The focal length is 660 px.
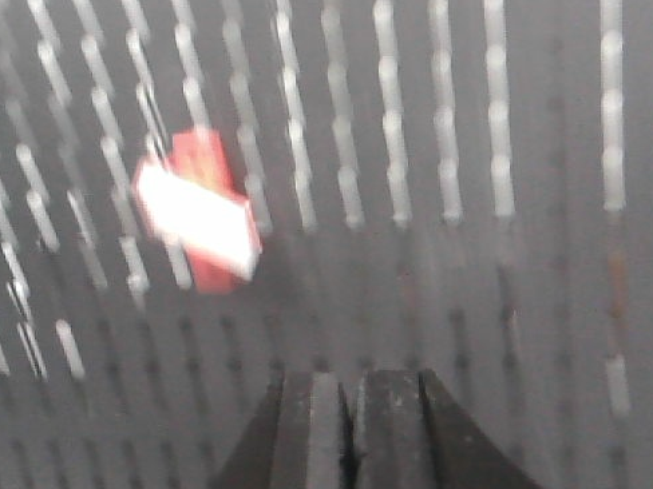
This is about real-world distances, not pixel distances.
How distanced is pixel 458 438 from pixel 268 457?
0.99 inches

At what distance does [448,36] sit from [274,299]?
10.6 centimetres

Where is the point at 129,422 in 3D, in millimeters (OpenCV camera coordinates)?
(-76, 69, 262)

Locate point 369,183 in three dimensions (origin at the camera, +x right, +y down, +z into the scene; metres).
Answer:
(0.014, -0.020, 0.219)

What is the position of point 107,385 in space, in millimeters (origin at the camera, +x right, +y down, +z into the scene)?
(-84, 54, 259)

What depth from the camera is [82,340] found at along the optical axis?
25.6cm

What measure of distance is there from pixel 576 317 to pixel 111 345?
16.7cm

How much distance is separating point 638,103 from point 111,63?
0.556 ft

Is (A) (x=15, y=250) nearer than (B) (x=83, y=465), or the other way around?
(A) (x=15, y=250)

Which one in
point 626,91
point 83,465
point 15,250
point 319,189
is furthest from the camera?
point 83,465

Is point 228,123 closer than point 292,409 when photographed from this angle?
No

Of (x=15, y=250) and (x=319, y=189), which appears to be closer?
(x=319, y=189)

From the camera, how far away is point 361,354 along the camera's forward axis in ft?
0.769

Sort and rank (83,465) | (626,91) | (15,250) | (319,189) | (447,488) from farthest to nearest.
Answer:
(83,465)
(15,250)
(319,189)
(626,91)
(447,488)

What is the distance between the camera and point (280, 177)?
0.225 m

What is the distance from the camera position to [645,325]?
210 millimetres

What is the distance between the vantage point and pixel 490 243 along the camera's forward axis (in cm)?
21.5

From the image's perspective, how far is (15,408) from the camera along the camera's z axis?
27.2 cm

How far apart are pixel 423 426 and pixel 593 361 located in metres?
0.142

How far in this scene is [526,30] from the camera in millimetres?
199

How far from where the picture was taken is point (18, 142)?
24.1 centimetres

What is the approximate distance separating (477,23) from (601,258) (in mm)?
83

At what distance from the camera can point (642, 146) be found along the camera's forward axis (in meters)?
0.199
